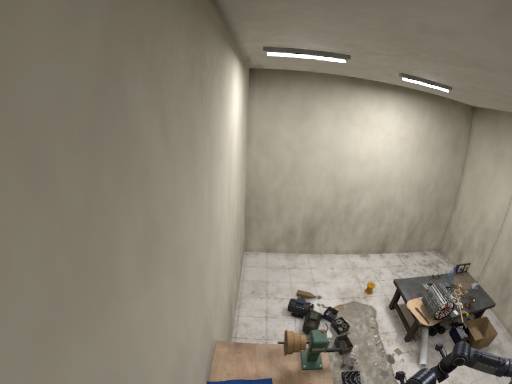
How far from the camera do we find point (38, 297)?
17.0 cm

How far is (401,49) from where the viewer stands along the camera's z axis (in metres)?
1.12

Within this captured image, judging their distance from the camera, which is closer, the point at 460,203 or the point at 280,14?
the point at 280,14

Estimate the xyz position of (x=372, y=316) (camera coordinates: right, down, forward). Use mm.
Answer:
(1305, 1395, 2362)

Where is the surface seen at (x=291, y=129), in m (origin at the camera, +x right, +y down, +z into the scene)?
(0.431, -0.759, 2.959)

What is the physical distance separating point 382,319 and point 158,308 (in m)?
2.70

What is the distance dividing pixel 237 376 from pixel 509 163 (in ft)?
12.22

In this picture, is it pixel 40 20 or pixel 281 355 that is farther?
pixel 281 355

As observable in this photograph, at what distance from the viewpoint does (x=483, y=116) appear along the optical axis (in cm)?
245.5

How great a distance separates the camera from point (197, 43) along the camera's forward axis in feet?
2.18

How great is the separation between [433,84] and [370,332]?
2563 millimetres

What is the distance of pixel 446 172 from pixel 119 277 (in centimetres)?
412.4

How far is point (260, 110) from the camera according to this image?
9.496ft

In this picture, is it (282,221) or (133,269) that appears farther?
(282,221)

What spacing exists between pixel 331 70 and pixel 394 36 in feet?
5.20

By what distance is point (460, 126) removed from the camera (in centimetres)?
276.5

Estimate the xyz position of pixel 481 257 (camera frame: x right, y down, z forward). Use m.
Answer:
(3.204, 0.931, 2.453)

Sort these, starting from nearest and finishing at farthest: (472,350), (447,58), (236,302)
(472,350), (447,58), (236,302)

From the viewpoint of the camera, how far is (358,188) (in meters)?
3.19

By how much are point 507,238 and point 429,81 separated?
2.28 metres

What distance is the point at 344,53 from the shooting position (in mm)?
1526

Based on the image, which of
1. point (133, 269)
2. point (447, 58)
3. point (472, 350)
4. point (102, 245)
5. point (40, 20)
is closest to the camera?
point (40, 20)

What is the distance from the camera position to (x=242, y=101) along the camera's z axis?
2.19 metres
